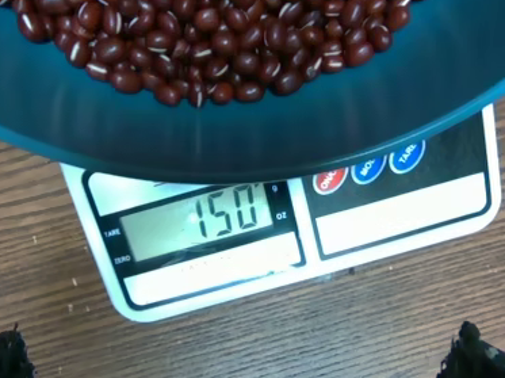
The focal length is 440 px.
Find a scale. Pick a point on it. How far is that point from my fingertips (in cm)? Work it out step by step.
Where the fingertips would meet: at (242, 359), depth ≈ 9.5 cm
Scale: at (198, 244), depth ≈ 16.1 cm
Ahead = object depth − fingertip depth = 16.1 − 9.5 = 6.6 cm
Right of the fingertips ≈ -1.7 cm
Down from the fingertips ≈ -1.9 cm
Total distance = √(ahead² + right² + down²) = √(6.6² + (-1.7)² + (-1.9)²) = 7.1 cm
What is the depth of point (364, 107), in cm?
9.8
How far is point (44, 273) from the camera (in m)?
0.175
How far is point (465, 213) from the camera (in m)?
0.166
